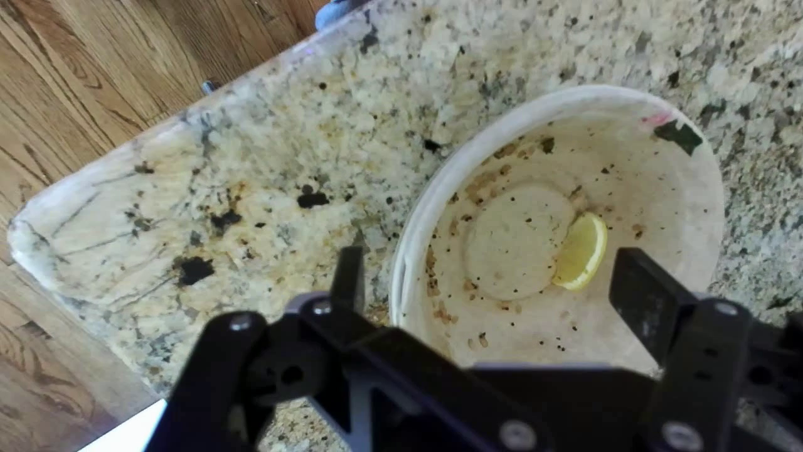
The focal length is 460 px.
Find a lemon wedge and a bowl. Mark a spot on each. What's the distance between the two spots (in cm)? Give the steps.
Lemon wedge: pixel (578, 259), depth: about 31.3 cm
Bowl: pixel (598, 151), depth: about 28.3 cm
Difference across the image: about 6.8 cm
Depth difference = 31.3 - 28.3 = 3.0 cm
Straight-line distance = sqrt(difference across the image^2 + depth difference^2) = sqrt(6.8^2 + 3.0^2) = 7.4 cm
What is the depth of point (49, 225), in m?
0.237
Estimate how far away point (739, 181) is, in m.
0.348
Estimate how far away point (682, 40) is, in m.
0.293
